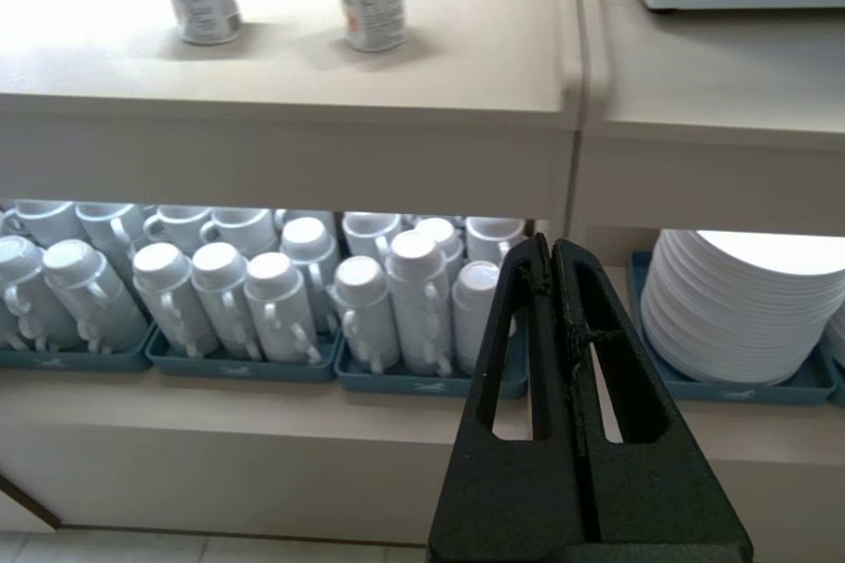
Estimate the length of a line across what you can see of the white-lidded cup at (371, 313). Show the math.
Physical size ~ 6.8 cm
Endpoints: (341, 321), (392, 308)
Size in pixels = sqrt((392 - 341)**2 + (321 - 308)**2) = 53 px
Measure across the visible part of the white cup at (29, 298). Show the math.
Physical size ~ 16.9 cm
Endpoints: (1, 238), (54, 351)
Size in pixels = sqrt((54 - 1)**2 + (351 - 238)**2) = 125 px
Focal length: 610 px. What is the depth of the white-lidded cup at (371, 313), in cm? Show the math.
Distance = focal length * physical size / size in pixels = 610 * 6.8 / 53 = 78.3 cm
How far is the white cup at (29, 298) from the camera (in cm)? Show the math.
Distance = focal length * physical size / size in pixels = 610 * 16.9 / 125 = 82.5 cm
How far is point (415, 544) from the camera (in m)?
1.099
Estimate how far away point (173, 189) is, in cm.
49.4
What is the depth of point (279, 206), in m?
0.505
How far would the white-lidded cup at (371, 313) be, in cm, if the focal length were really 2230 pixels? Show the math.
Distance = focal length * physical size / size in pixels = 2230 * 6.8 / 53 = 286.1 cm
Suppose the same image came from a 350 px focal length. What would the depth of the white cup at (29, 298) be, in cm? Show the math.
Distance = focal length * physical size / size in pixels = 350 * 16.9 / 125 = 47.3 cm
